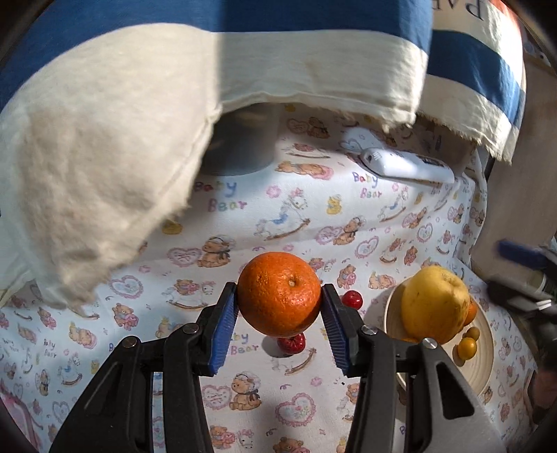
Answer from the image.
How wide does the hand have to open to take the orange?
(A) 2.4 cm (B) 4.3 cm
(B)
